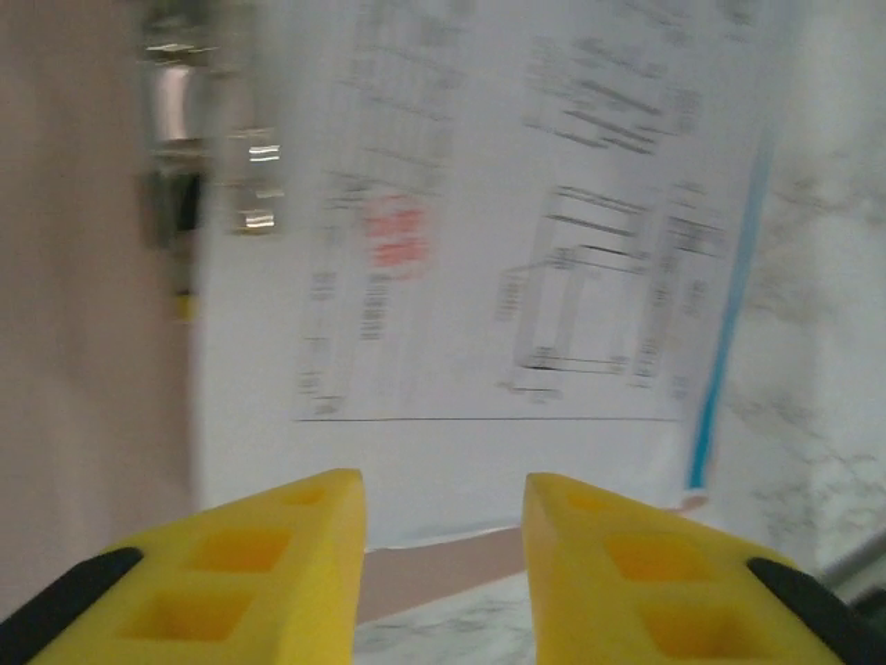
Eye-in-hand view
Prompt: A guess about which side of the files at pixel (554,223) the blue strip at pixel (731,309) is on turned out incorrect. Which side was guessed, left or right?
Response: left

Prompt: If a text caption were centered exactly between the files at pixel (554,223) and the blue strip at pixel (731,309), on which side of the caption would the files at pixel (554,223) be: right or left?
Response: left

